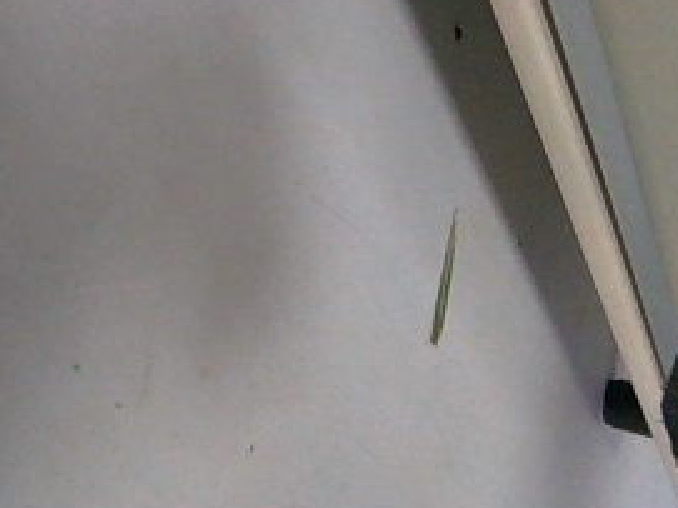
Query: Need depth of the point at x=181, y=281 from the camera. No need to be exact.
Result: 0.15m
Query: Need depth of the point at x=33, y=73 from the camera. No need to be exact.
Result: 0.11m
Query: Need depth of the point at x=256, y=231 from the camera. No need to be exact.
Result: 0.16m
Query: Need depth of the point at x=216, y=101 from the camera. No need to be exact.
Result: 0.15m
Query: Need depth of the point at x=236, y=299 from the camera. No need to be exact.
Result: 0.16m
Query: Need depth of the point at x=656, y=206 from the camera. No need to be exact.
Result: 0.22m
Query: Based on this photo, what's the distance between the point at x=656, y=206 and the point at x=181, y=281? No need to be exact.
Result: 0.12m
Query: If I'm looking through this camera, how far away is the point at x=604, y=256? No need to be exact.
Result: 0.23m
